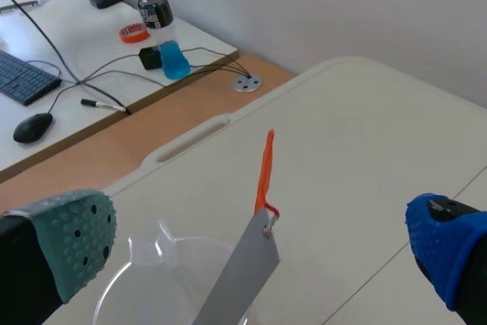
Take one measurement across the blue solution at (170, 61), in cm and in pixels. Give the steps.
Actual size: about 5.6 cm
Edge pixels: (163, 65), (182, 55)
Size in pixels = sqrt((182 - 163)^2 + (65 - 55)^2) = 21 px
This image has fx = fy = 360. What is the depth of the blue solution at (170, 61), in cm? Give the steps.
Depth = focal length * actual size / size in pixels = 360 * 5.6 / 21 = 96.0 cm
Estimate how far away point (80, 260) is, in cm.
9.5
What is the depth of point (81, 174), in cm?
73.6
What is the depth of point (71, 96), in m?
0.912
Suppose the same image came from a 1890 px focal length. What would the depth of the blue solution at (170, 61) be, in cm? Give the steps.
Depth = focal length * actual size / size in pixels = 1890 * 5.6 / 21 = 504.0 cm
